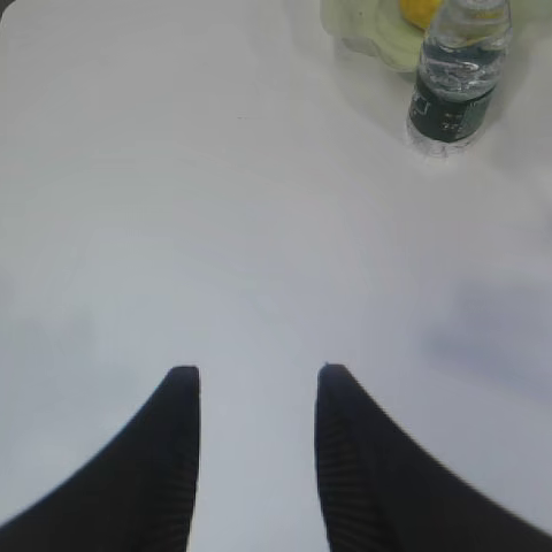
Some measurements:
[request] Determine the lateral and vertical displacement of the end effector required to align it with the bottle at (467,40) in the gripper frame. Report lengths in mm.
[reply] right 145 millimeters; up 71 millimeters
[request] Going 200 millimeters along the direction the fingers point: short of the bottle at (467,40) still?
[reply] yes
